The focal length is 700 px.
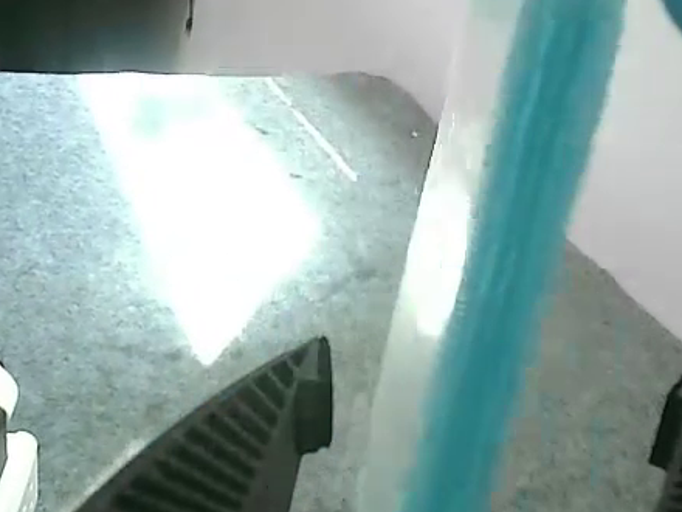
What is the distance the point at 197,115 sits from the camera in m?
0.620

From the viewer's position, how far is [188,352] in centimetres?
41.9

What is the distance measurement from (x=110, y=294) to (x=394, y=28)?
1.718 feet

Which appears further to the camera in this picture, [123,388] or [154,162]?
[154,162]

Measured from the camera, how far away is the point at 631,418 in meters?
0.455

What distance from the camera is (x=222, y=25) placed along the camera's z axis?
1.246 m

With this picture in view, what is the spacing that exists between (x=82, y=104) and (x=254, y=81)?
17.0 centimetres

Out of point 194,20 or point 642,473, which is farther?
point 194,20

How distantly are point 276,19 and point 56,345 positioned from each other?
2.605 feet

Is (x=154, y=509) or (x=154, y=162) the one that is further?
(x=154, y=162)

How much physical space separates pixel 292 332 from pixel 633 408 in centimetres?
23.3

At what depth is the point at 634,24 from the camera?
55.7cm

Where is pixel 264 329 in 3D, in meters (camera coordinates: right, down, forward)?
(-0.048, 0.046, 0.444)

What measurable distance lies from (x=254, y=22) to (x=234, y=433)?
112.4cm

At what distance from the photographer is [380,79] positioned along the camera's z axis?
2.505 ft

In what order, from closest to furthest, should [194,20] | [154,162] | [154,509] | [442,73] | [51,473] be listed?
[154,509]
[51,473]
[154,162]
[442,73]
[194,20]

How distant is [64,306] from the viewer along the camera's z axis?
1.397 ft

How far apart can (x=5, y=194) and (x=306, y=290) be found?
21.4 centimetres

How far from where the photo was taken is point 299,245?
0.516 meters

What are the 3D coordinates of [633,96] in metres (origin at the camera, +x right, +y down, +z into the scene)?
(0.244, -0.132, 0.566)

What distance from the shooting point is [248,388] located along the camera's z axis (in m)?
0.110

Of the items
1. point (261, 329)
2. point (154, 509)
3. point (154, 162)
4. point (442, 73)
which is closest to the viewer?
point (154, 509)

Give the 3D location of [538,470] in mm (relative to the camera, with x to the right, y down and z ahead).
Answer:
(115, 124, 407)
